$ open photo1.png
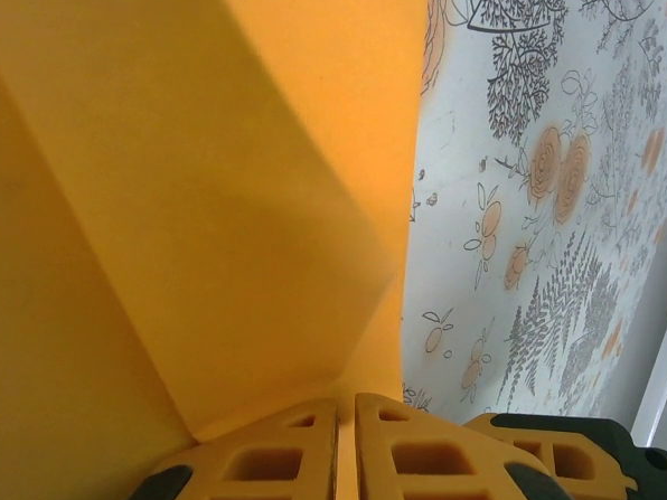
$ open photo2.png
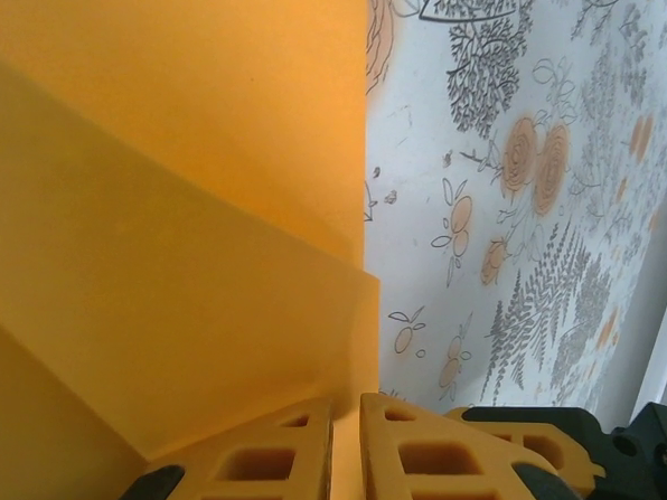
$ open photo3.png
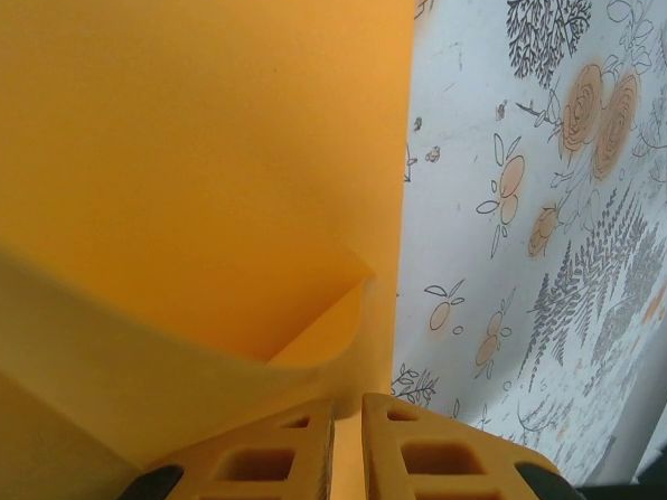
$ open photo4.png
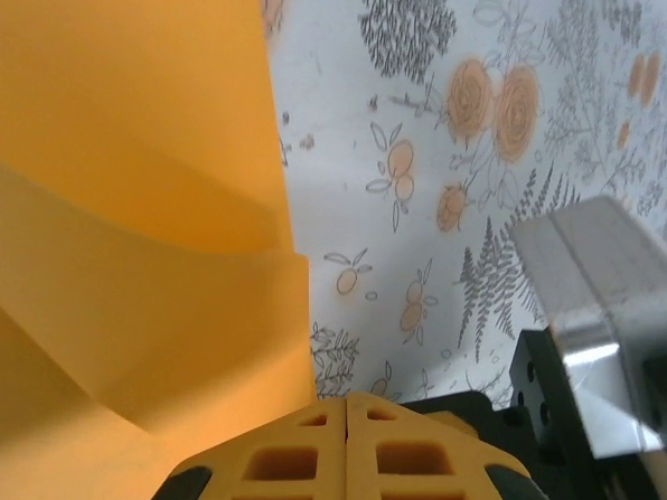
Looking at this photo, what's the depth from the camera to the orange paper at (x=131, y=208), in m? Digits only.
0.085
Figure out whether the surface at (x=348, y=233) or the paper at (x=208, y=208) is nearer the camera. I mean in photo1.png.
paper at (x=208, y=208)
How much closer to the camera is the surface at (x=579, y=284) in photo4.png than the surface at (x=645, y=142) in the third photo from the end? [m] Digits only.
0.263
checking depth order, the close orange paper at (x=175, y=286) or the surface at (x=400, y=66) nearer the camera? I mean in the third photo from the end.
close orange paper at (x=175, y=286)
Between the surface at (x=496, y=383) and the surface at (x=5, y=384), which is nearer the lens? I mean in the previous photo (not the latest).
surface at (x=5, y=384)
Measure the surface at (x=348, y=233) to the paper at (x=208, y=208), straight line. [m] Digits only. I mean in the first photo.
0.031
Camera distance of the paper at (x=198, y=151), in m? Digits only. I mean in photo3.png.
0.060
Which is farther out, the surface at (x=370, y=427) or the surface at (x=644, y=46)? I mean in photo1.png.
surface at (x=644, y=46)
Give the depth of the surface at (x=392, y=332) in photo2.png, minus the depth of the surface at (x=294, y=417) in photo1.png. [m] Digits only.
0.043
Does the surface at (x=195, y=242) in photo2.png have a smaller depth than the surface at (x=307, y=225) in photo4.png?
Yes
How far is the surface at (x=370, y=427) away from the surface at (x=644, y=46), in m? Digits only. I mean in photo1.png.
0.254
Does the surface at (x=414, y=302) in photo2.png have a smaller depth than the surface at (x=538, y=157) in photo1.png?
Yes
